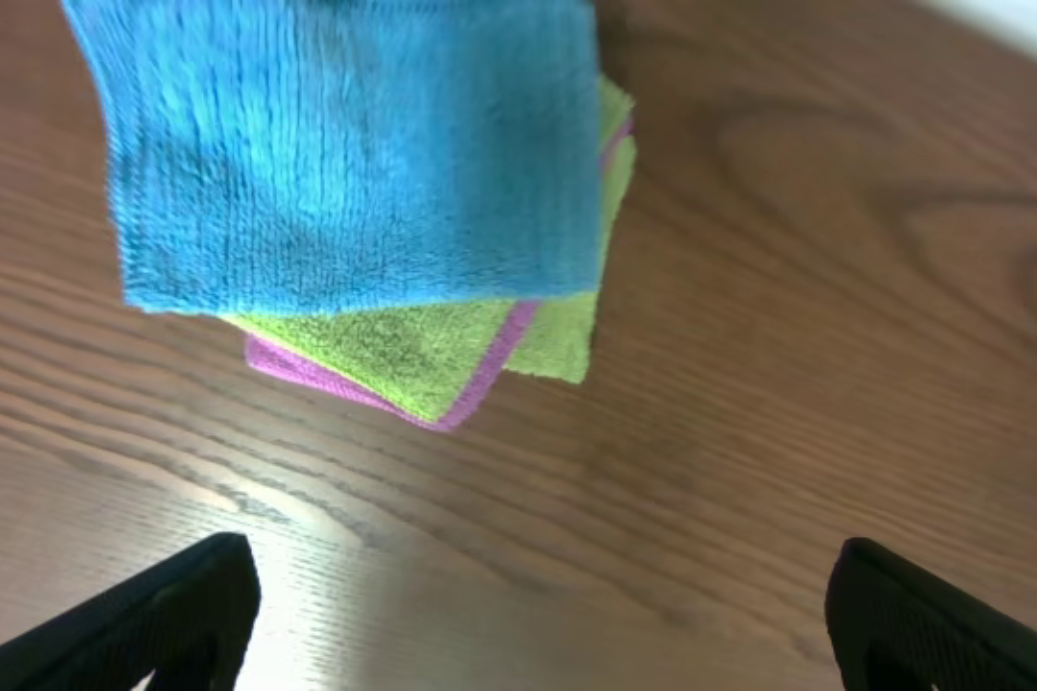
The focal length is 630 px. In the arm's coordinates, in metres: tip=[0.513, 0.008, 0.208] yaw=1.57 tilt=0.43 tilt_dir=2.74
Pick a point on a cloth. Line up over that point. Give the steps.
Cloth: pixel (354, 141)
Going straight down, the gripper lands at: (464, 402)
Error right in the picture ≈ -0.039 m
Error up in the picture ≈ 0.094 m
Picture right, in the arm's axes = (cos(yaw), sin(yaw)) = (cos(1.57), sin(1.57)) = (0.001, 1.000)
Picture up, in the arm's axes = (-sin(yaw), cos(yaw)) = (-1.000, 0.001)
Move = error right × picture right + error up × picture up = -0.039 × (0.001, 1.000) + 0.094 × (-1.000, 0.001) = (-0.094, -0.039) m
Goal = tip + move = (0.513, 0.008) + (-0.094, -0.039) = (0.419, -0.031) m
Length of the move = √((-0.094)² + (-0.039)²) = 0.102 m
Lined up before moving (within 0.02 m)? 0.102 ≥ 0.02, so no
